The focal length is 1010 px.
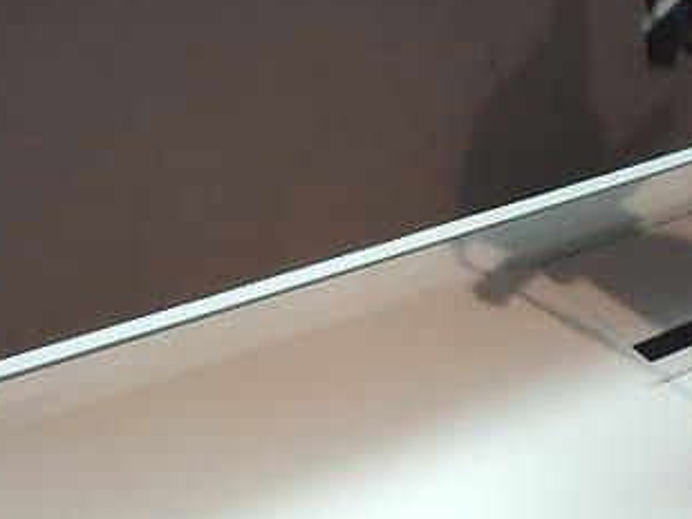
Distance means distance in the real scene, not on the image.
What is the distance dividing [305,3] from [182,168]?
8.9 cm

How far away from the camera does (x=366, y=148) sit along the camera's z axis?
0.505 metres

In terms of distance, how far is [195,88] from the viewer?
17.02 inches

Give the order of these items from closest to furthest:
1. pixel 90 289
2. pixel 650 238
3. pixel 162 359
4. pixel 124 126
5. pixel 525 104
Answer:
pixel 124 126 → pixel 90 289 → pixel 162 359 → pixel 525 104 → pixel 650 238

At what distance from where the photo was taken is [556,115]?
0.571 m

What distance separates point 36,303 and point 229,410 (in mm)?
101

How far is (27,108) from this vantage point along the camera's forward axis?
0.396m

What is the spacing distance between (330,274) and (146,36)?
202 mm

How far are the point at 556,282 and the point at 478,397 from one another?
11.1cm

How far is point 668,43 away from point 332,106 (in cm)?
15.5

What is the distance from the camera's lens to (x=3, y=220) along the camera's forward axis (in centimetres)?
41.8

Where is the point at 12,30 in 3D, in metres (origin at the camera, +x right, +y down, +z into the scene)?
(-0.121, -0.083, 0.377)

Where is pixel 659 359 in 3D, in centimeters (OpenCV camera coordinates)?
(16.5, 5.3, 53.4)

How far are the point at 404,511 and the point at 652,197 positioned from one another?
12.56 inches

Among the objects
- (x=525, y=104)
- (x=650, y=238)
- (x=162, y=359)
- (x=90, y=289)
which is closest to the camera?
(x=90, y=289)

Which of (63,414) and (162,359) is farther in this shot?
(162,359)

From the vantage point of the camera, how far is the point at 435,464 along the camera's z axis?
46.3cm

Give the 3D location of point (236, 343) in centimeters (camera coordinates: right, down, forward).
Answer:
(-5.6, 4.3, 51.9)

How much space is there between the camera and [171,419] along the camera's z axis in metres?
0.473

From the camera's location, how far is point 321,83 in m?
0.468

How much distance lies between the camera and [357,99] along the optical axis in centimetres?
48.5

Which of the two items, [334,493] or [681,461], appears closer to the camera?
[334,493]

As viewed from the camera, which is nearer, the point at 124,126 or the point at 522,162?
the point at 124,126
